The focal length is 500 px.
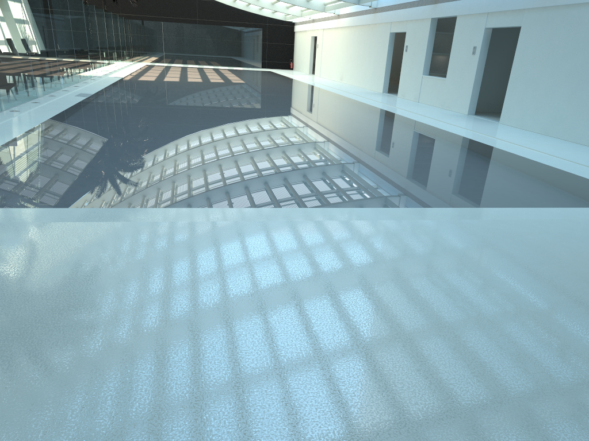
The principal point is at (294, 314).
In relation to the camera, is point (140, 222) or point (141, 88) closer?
point (140, 222)

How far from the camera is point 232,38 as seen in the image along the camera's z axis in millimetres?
36284

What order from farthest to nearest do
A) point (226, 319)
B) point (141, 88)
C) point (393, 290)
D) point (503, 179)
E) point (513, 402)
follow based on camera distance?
1. point (141, 88)
2. point (503, 179)
3. point (393, 290)
4. point (226, 319)
5. point (513, 402)

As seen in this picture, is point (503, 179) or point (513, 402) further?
point (503, 179)

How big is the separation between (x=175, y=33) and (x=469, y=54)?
27696 mm

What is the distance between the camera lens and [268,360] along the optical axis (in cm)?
264

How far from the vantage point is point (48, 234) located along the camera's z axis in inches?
162

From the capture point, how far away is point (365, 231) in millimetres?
4653

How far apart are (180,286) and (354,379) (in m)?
1.46

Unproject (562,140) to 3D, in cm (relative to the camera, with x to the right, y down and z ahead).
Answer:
(583, -377, 1092)

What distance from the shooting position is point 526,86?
1225 centimetres

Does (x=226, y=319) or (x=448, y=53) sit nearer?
(x=226, y=319)

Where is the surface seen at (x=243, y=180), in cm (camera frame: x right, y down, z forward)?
(-64, -168, 633)

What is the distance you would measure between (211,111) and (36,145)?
19.3ft

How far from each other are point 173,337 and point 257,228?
2.00 meters

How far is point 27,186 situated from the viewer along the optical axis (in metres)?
5.53

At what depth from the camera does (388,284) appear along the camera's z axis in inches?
142

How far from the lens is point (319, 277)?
3650 millimetres

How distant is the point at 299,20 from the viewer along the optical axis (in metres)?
35.9

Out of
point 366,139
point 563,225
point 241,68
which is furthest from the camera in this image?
point 241,68

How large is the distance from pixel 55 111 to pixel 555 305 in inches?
445

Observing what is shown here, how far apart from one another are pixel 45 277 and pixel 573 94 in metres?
11.5

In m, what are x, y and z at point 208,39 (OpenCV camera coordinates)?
(-6.18, -19.72, 36.06)
